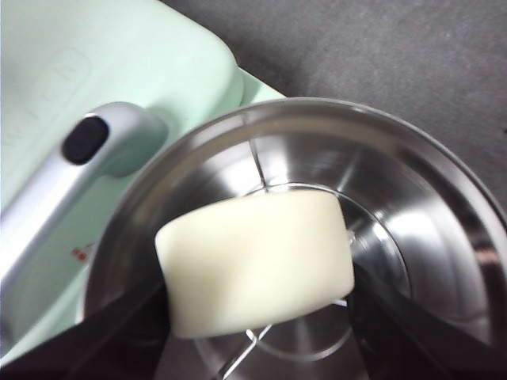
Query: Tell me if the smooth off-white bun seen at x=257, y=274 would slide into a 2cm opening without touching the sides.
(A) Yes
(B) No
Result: (B)
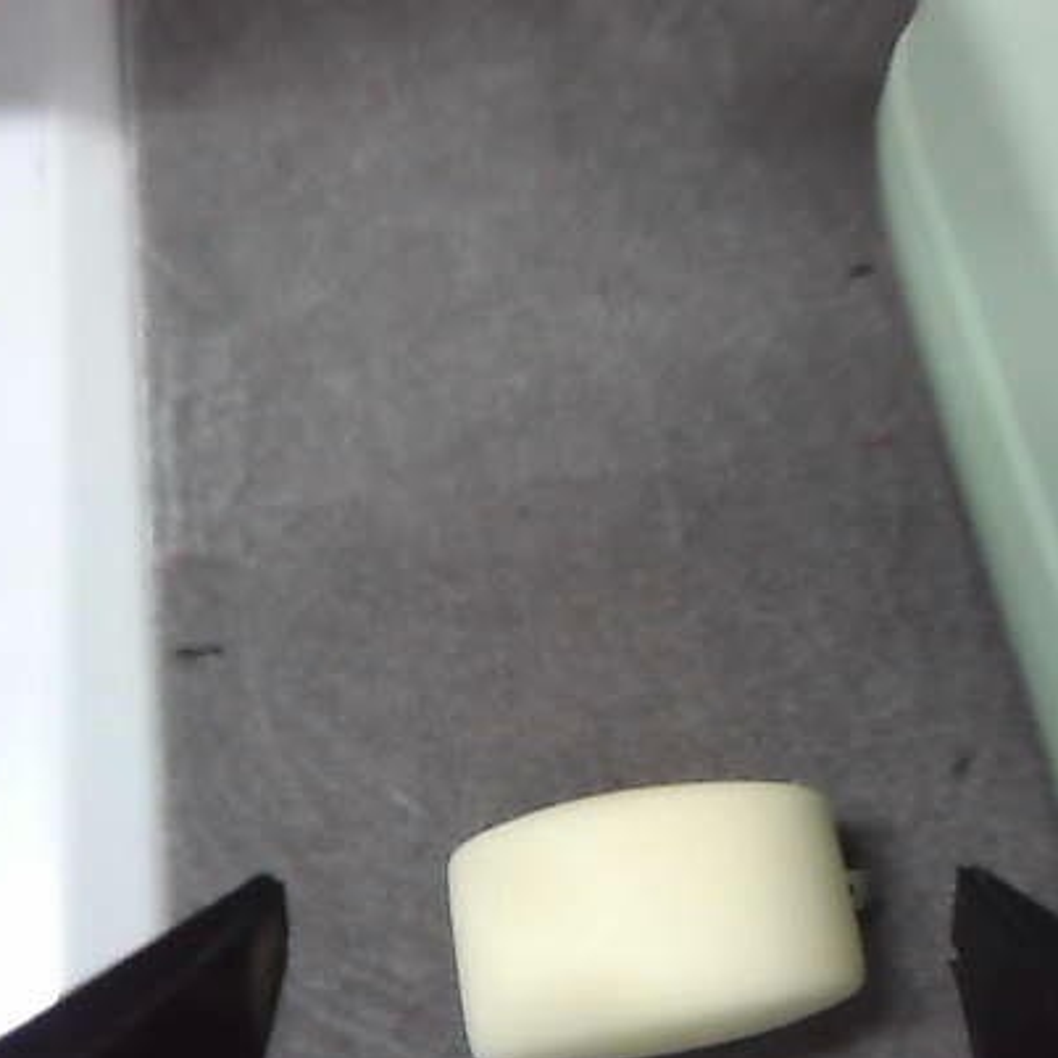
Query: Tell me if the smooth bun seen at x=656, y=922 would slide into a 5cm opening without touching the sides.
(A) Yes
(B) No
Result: (A)
